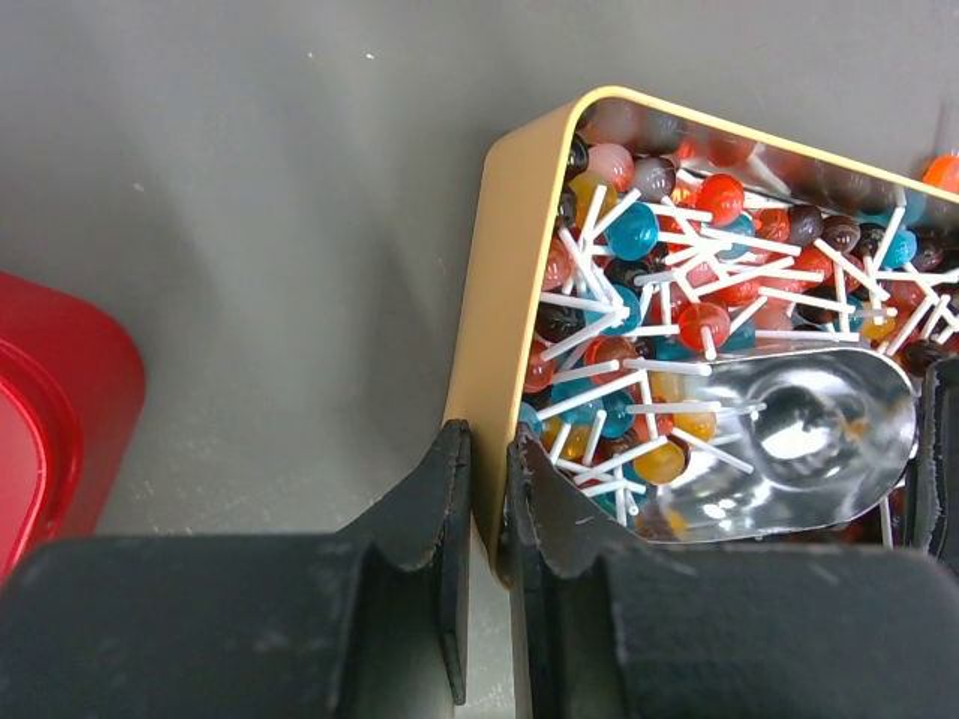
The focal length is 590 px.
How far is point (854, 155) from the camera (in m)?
0.215
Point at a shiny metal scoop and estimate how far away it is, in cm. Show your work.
Location: (827, 445)
Endpoints: (763, 351), (782, 533)
Span in pixels = √((782 − 763)² + (533 − 351)²) = 183 px
Real span ≈ 5.9 cm
Distance = focal length × real span / span in pixels = 590 × 5.9 / 183 = 19.0 cm
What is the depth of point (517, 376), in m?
0.127
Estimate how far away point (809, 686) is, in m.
0.028
